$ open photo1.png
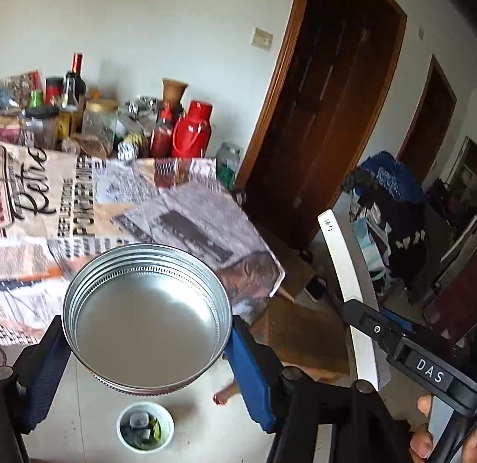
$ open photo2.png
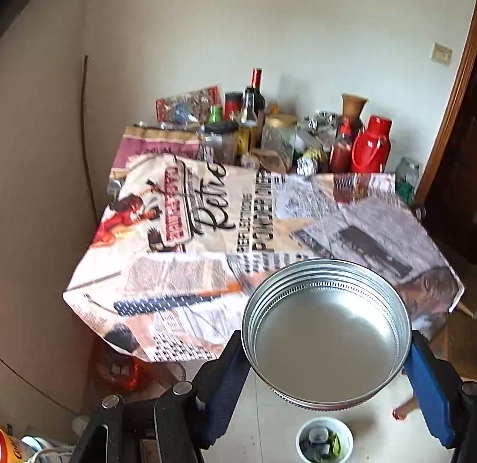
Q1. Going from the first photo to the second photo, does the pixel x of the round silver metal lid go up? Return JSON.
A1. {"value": "yes"}

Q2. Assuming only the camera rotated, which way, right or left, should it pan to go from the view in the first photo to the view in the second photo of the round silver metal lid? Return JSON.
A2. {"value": "left"}

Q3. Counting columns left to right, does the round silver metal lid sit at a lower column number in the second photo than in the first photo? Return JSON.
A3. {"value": "no"}

